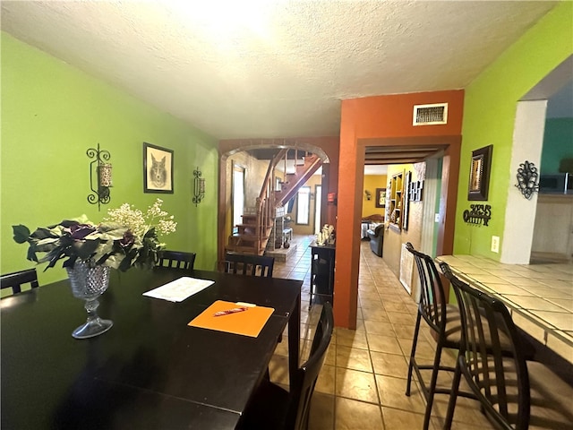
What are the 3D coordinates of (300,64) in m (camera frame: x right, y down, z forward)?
(0.11, -1.22, 1.81)

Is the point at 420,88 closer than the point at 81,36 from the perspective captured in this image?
No

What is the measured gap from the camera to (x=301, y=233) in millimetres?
9891

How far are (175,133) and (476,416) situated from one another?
13.3 feet

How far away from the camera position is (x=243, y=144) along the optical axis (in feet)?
13.5

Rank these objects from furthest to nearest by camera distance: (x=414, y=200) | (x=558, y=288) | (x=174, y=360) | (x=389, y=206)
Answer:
(x=389, y=206) → (x=414, y=200) → (x=558, y=288) → (x=174, y=360)

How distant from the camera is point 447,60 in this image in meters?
1.72

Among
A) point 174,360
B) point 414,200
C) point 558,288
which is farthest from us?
point 414,200

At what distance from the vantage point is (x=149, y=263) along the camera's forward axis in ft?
3.52

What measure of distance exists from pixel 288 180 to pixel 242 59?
166 inches

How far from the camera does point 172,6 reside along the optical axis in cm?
128

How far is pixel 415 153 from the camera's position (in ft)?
9.55

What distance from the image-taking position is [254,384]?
729mm

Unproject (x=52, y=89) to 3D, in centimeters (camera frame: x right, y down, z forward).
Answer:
(-185, -99, 176)

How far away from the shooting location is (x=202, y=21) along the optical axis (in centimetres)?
139

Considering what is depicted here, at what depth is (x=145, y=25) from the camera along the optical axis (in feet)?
4.67

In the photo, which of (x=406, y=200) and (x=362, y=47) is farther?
(x=406, y=200)

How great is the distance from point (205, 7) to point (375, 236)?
5886 mm

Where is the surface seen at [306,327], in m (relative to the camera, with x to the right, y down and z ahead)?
(0.22, 1.25, 2.50)

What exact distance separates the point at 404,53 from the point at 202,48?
4.83 ft

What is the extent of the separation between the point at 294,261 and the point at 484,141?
419 cm

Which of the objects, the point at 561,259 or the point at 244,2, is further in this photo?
the point at 561,259

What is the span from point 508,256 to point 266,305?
1697 millimetres
